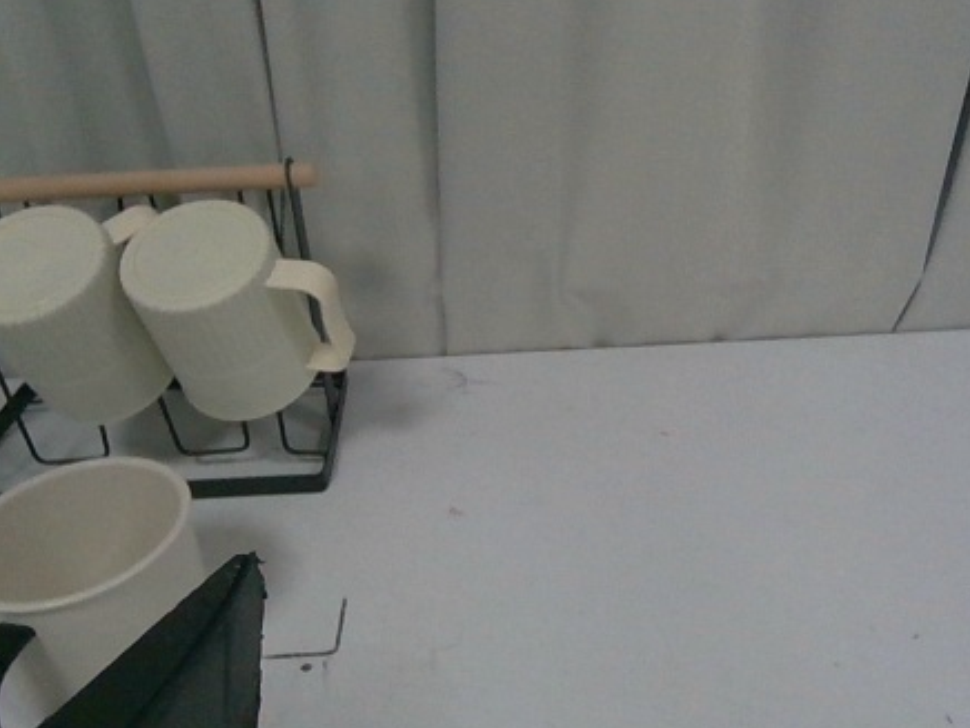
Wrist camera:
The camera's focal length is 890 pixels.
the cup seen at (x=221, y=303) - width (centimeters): 8.5
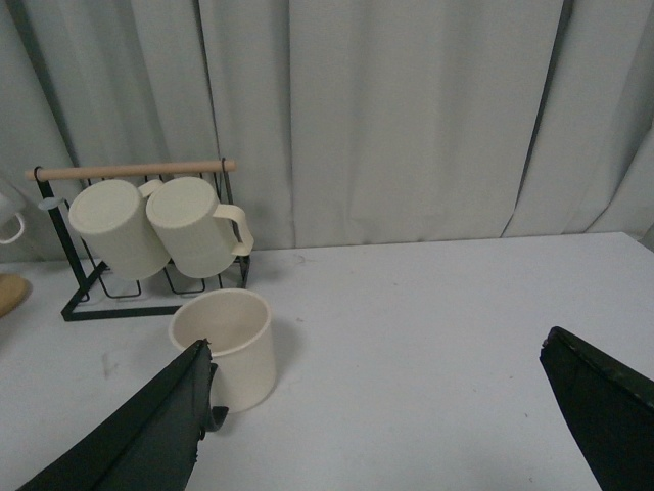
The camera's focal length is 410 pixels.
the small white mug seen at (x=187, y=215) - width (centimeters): 8.9
